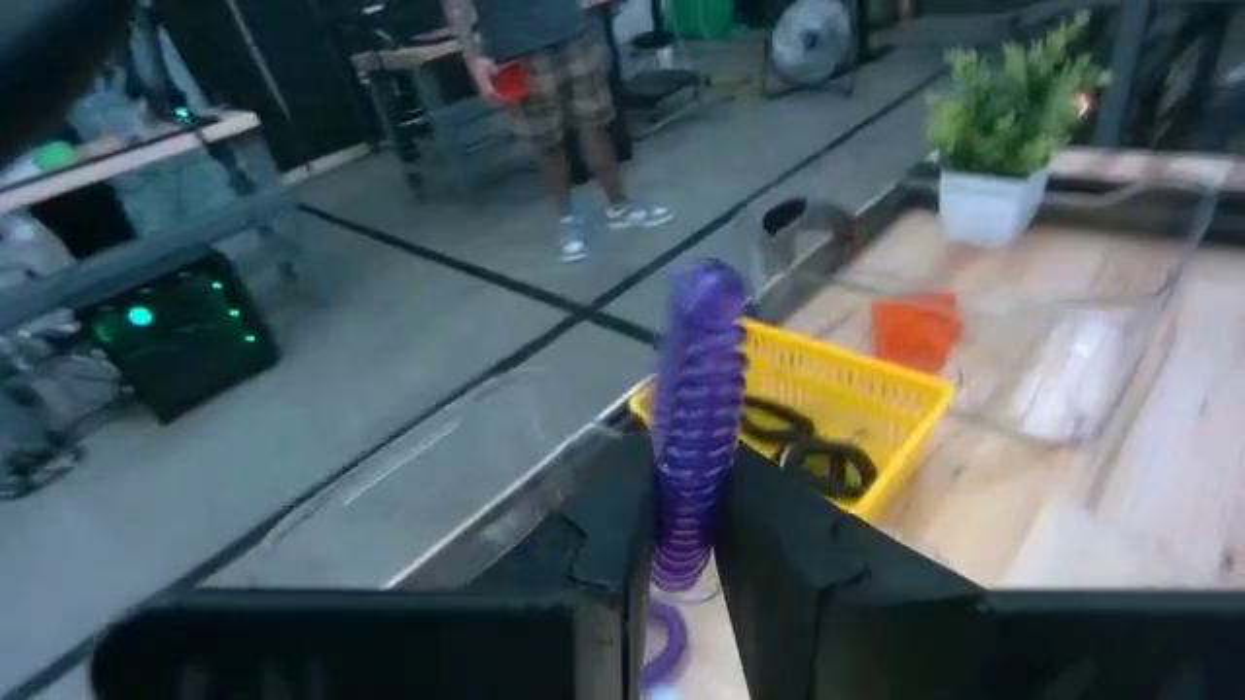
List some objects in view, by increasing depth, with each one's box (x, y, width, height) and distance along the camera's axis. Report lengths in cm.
1. purple ring: [642, 601, 47, 87], 30.1 cm
2. yellow plastic basket: [628, 321, 325, 200], 37.4 cm
3. black ring: [741, 397, 74, 46], 41.0 cm
4. potted green plant: [928, 12, 181, 233], 49.9 cm
5. floor fan: [763, 0, 105, 99], 378.0 cm

